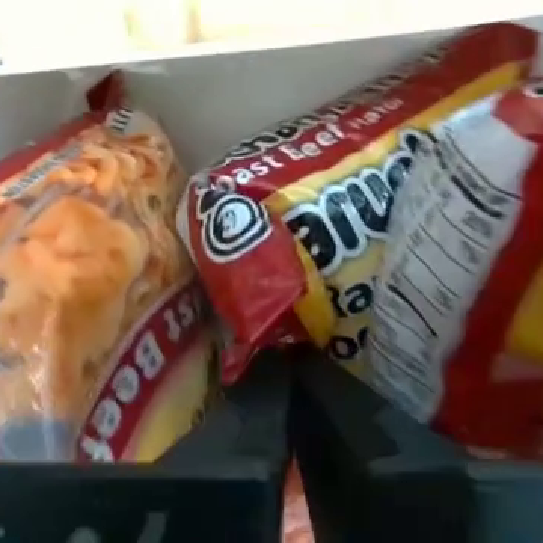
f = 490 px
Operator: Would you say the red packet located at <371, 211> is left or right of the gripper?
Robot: Right
